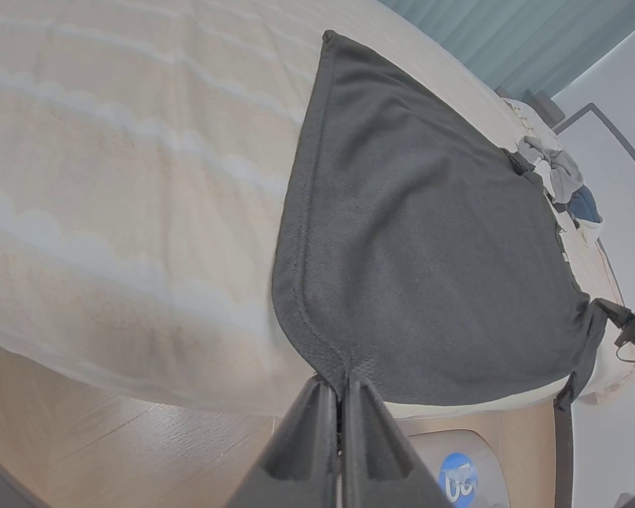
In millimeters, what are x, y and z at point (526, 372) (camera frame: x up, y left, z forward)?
(-118, -200, 193)

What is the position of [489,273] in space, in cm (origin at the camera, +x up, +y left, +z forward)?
(-2.0, -16.1, 21.5)

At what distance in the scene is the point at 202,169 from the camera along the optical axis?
0.426 ft

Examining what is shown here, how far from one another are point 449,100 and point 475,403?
0.525 meters

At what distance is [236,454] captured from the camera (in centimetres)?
41.7

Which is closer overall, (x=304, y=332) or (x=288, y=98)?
(x=304, y=332)

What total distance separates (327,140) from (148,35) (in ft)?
0.587

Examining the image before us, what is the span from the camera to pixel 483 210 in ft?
0.850

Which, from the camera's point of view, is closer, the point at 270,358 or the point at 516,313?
the point at 270,358

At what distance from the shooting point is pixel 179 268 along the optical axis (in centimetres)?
10.8

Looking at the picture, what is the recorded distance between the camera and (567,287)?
1.055 ft

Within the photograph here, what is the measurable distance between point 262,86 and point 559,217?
0.814m

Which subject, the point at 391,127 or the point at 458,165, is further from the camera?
the point at 458,165

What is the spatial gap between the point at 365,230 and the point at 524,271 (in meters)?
0.244

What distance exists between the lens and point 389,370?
5.19 inches

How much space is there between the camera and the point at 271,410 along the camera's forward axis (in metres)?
0.132

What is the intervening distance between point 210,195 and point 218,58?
0.141 meters

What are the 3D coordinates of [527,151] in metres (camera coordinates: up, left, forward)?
(0.293, -0.602, 0.576)

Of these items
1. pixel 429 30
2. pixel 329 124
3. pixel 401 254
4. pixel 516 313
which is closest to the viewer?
pixel 401 254

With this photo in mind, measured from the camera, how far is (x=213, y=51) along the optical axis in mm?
176

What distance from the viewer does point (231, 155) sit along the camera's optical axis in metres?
0.142

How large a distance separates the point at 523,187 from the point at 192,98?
1.855 feet

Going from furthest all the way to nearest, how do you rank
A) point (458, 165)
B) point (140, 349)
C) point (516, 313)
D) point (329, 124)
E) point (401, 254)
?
1. point (458, 165)
2. point (516, 313)
3. point (329, 124)
4. point (401, 254)
5. point (140, 349)
